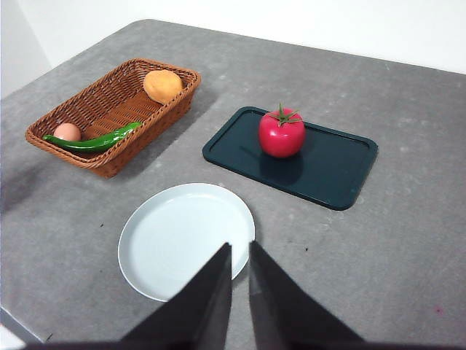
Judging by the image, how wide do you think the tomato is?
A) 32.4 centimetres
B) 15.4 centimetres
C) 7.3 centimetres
C) 7.3 centimetres
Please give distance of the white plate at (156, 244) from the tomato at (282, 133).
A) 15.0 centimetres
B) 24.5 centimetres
B) 24.5 centimetres
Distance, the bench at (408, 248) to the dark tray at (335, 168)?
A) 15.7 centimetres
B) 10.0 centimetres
A) 15.7 centimetres
